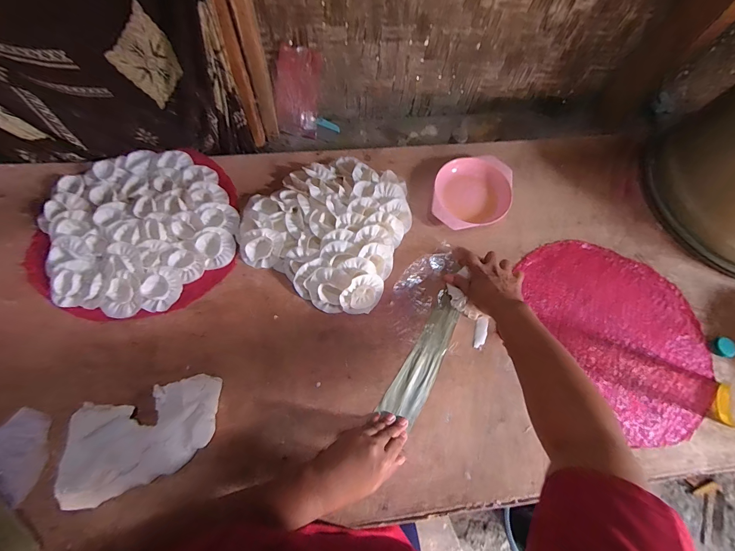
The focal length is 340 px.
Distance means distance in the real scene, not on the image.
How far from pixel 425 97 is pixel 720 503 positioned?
1868 millimetres

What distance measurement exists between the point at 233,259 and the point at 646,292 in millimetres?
737

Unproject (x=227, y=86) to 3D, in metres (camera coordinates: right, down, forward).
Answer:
(-0.235, -0.316, 0.576)

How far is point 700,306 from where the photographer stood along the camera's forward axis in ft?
2.006

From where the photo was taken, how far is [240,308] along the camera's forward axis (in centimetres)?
56.4

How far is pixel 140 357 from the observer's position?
512mm

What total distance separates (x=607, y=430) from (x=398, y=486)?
28.5 cm

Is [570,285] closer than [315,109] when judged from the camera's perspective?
Yes

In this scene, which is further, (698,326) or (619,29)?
(619,29)

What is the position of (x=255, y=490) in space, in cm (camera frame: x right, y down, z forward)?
(-13.3, 25.4, 40.8)

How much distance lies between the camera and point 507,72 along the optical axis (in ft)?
2.605

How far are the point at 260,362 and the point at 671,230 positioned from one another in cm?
78.5

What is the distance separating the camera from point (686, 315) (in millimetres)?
604

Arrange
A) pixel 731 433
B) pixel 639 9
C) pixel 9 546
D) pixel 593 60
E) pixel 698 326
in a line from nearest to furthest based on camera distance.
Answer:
pixel 9 546
pixel 731 433
pixel 698 326
pixel 639 9
pixel 593 60

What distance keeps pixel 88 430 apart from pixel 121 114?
52.2 centimetres

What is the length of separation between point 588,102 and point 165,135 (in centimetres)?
96.7

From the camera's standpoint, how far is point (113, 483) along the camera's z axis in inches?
16.91

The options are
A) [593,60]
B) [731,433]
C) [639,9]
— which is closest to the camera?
[731,433]

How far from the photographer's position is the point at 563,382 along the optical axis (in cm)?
37.5

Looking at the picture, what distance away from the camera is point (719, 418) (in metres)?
0.542

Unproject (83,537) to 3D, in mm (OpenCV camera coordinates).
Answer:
(-355, 328, 430)

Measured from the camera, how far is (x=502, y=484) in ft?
1.606
